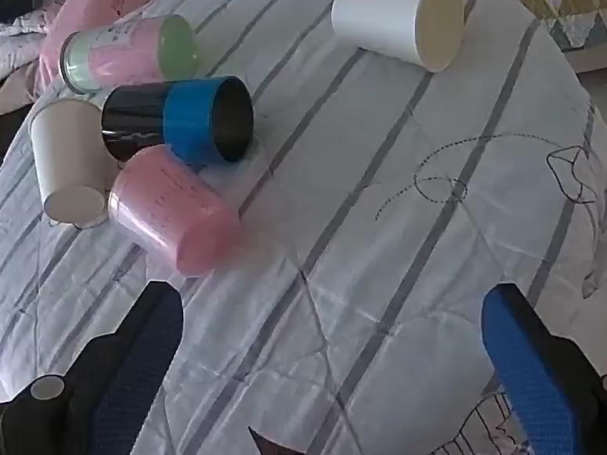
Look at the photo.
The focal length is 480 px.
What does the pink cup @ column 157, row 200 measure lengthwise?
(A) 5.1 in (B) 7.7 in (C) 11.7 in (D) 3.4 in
(D)
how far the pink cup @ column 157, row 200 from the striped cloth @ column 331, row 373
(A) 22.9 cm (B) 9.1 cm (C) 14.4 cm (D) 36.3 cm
(C)
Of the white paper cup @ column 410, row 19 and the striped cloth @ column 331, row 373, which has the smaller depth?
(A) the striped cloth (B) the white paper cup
(A)
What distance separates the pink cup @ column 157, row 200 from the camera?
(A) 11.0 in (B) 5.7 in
(A)
